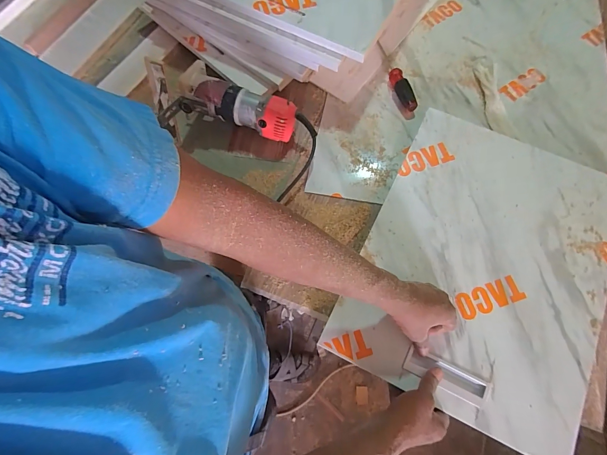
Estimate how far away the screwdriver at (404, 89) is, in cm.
67.8
